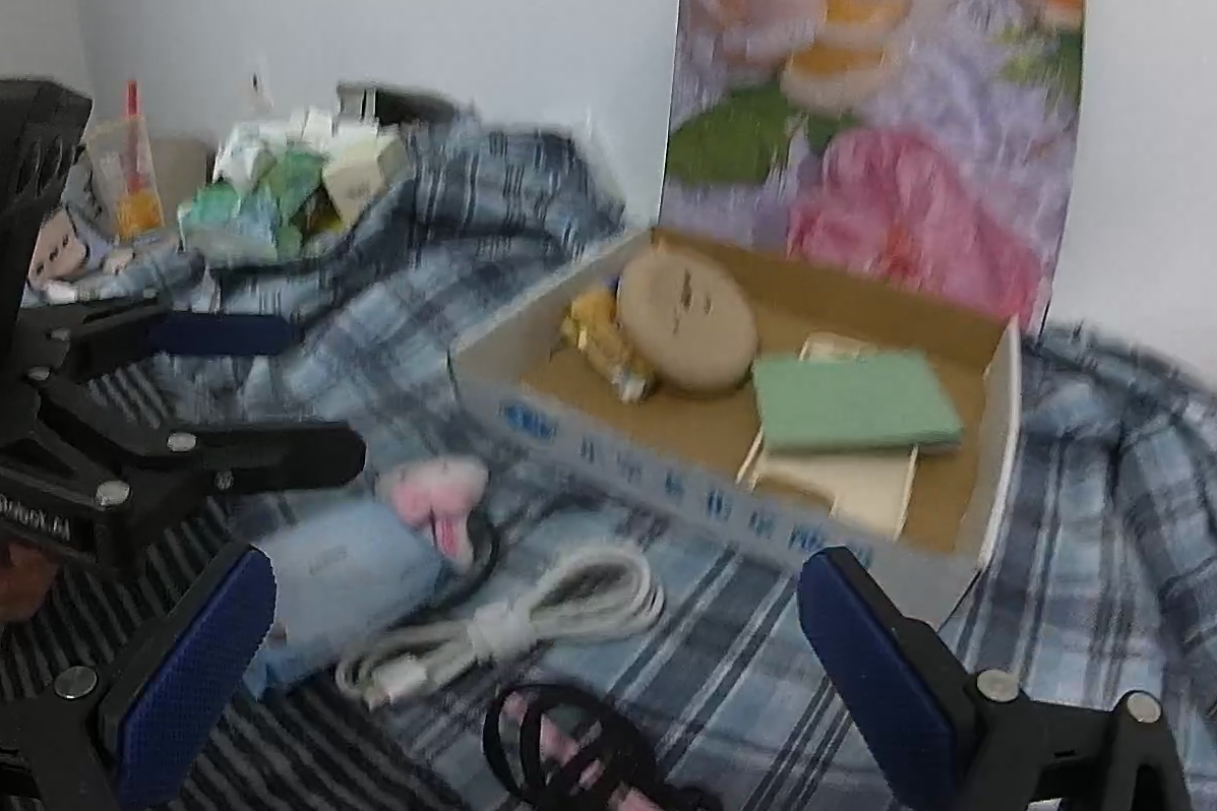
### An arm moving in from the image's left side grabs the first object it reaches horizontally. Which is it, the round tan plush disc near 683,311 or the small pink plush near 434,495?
the small pink plush

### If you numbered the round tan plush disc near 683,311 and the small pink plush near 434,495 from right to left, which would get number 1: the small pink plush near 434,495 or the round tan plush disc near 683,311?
the round tan plush disc

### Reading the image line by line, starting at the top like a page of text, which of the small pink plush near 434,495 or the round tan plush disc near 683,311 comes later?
the small pink plush

